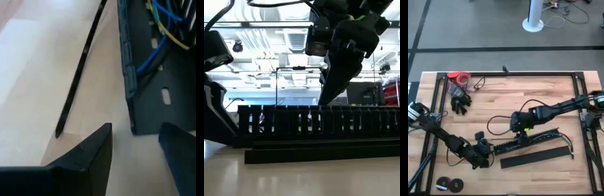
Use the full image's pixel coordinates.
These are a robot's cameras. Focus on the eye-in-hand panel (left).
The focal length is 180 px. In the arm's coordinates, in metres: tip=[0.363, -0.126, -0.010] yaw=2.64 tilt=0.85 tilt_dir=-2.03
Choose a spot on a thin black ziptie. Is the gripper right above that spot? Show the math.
Thin black ziptie: at (80, 65)
Going straight down, the gripper lands at: (138, 130)
Gap right in the image ~ -0.042 m
Gap up in the image ~ 0.052 m
Image right, in the arm's axes = (cos(yaw), sin(yaw)) = (cos(2.64), sin(2.64)) = (-0.877, 0.481)
Image up, in the arm's axes = (-sin(yaw), cos(yaw)) = (-0.481, -0.877)
Move = gap right * image right + gap up * image up = -0.042 * (-0.877, 0.481) + 0.052 * (-0.481, -0.877) = (0.012, -0.066) m
New position = tip + move = (0.363, -0.126) + (0.012, -0.066) = (0.375, -0.192) m
Length of the move = sqrt(0.012**2 + (-0.066)**2) = 0.067 m
Lined up (within 0.02 m)? 0.067 >= 0.02, so no
